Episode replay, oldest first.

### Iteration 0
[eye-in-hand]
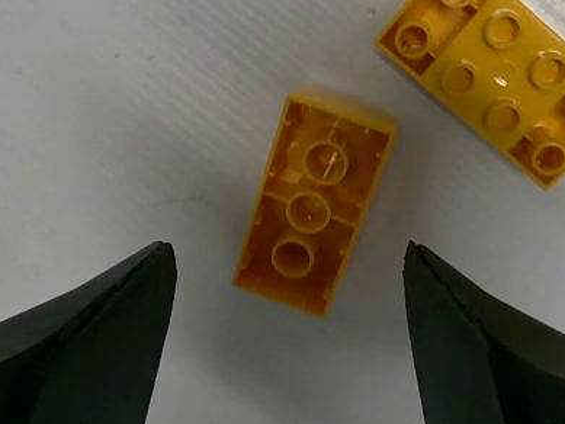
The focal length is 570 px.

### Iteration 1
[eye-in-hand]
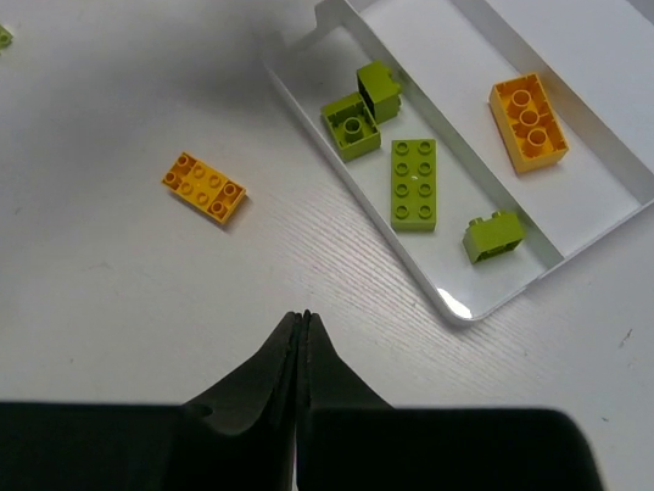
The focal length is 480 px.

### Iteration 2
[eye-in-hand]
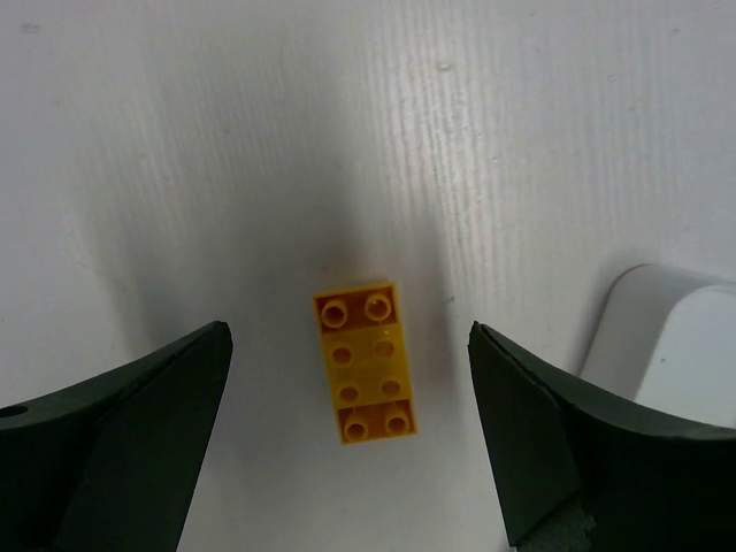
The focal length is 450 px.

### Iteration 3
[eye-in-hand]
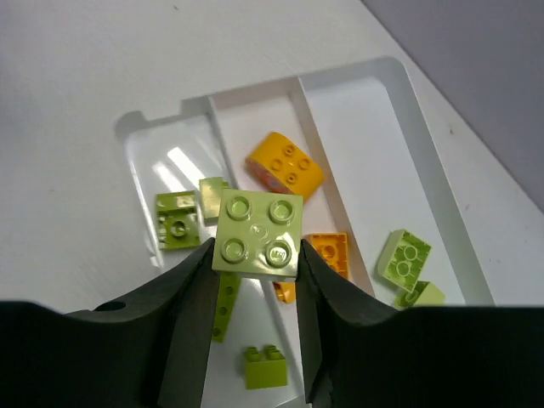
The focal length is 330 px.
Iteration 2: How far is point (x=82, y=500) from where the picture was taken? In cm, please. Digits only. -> 7.2
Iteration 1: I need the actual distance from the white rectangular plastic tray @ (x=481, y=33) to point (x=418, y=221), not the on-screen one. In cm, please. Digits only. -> 17.2
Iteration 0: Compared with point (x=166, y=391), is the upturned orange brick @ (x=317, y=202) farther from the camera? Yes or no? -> No
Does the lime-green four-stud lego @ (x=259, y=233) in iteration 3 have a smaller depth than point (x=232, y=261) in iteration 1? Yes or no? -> Yes
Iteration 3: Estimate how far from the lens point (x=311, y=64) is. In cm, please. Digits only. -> 32.9
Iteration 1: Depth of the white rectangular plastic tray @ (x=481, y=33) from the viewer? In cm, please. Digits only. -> 38.7
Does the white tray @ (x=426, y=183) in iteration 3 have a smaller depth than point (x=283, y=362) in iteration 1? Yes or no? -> No
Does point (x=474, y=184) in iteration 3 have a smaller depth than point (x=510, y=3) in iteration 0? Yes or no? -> No
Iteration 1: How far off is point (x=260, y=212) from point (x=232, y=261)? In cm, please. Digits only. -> 4.4
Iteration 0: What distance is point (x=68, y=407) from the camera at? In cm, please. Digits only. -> 8.9
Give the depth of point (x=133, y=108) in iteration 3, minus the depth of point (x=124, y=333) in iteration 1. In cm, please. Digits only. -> -7.2
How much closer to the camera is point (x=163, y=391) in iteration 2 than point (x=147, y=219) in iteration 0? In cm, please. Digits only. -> 10.3
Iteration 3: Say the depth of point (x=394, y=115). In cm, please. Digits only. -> 33.6
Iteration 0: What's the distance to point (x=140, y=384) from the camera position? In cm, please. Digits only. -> 12.5
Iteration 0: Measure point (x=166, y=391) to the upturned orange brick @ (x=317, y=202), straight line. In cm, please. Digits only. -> 11.3
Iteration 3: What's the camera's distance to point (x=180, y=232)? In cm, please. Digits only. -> 26.6
